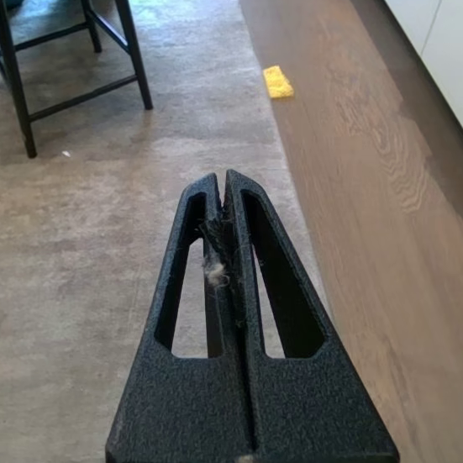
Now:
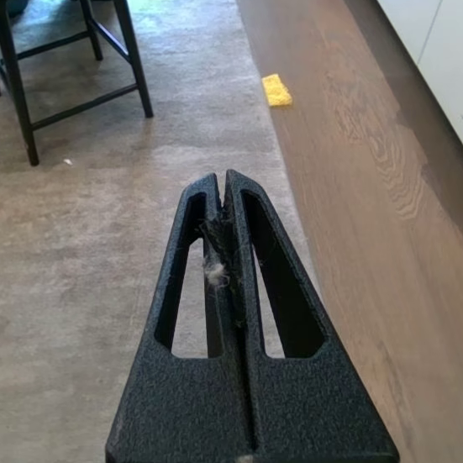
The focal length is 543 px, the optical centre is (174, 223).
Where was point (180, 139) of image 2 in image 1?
[180, 131]
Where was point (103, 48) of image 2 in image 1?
[102, 40]
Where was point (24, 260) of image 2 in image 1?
[22, 252]
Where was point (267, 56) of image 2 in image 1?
[268, 48]
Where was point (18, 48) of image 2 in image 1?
[15, 40]
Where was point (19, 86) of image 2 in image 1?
[17, 78]
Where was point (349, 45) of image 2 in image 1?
[351, 37]
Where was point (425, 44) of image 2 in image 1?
[428, 35]
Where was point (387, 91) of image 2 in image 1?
[390, 82]
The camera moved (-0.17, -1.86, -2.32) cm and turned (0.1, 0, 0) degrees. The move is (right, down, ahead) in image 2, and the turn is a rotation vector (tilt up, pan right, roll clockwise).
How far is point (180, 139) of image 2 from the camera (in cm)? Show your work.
Same point in image 1: (180, 131)
Lens distortion: small
With the camera's turn undone = (180, 131) rotated by (-0.1, 0, 0) degrees = (180, 132)
Parallax in y = 132 - 139 = -7 px, too small to triangulate
Depth by eye: about 168.0 cm
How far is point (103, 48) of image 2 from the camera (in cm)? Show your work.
Same point in image 1: (102, 40)
Lens distortion: small
With the camera's turn undone = (102, 40) rotated by (-0.1, 0, 0) degrees = (102, 41)
Parallax in y = 41 - 48 = -7 px, too small to triangulate
Depth by eye: about 198.8 cm
